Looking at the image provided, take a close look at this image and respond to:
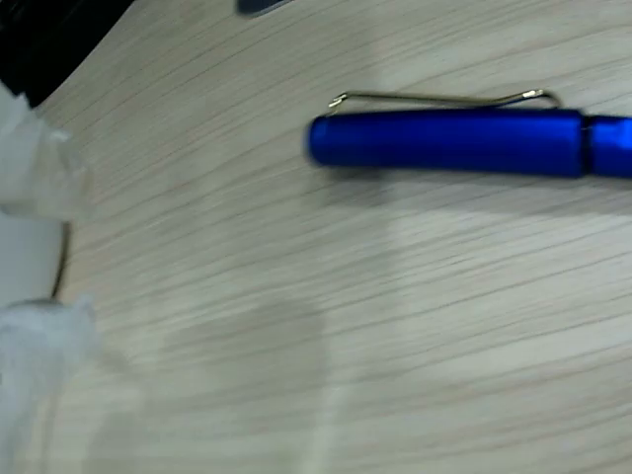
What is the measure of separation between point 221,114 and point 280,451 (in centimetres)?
10.9

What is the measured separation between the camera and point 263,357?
0.13 meters

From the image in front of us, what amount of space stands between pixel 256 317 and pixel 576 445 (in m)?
0.08

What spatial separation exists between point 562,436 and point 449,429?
0.02 meters

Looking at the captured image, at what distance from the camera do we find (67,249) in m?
0.20

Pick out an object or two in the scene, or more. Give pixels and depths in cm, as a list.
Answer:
- blue pen (465, 141): 11.9 cm

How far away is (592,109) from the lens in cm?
11.6

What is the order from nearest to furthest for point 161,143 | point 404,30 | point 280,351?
point 280,351
point 404,30
point 161,143

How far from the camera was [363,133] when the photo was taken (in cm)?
13.0

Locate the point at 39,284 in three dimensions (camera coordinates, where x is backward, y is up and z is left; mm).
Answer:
(-177, -12, 105)

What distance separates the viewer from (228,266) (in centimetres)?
14.6

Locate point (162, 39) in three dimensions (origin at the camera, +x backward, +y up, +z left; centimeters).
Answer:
(-23.0, 9.2, 7.9)

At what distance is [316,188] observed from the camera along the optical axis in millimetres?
142

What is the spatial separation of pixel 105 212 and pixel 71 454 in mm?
86

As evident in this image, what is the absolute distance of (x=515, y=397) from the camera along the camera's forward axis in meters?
0.10

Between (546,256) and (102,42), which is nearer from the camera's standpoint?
(546,256)

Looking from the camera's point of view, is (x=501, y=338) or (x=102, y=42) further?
(x=102, y=42)

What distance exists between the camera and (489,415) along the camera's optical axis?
9.9 centimetres
